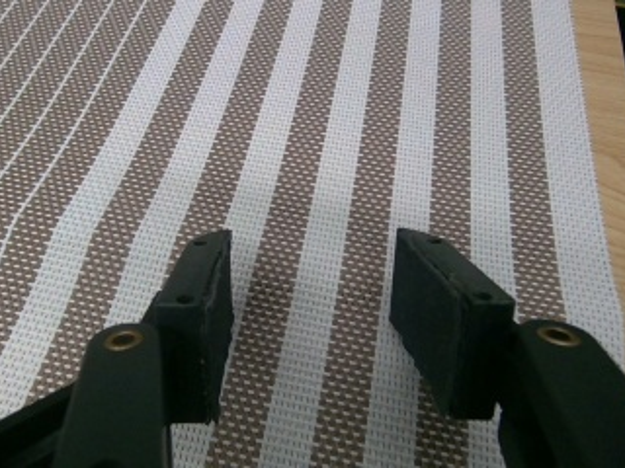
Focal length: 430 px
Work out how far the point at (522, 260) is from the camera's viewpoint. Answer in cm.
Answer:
12.3 cm
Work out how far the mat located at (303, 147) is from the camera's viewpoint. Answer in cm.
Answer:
13.5 cm
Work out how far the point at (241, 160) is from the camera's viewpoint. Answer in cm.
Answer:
13.1 cm
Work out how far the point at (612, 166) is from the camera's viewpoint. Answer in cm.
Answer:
14.0 cm
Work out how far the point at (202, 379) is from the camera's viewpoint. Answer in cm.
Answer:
6.6 cm
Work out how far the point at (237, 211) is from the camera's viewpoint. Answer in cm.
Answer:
12.3 cm
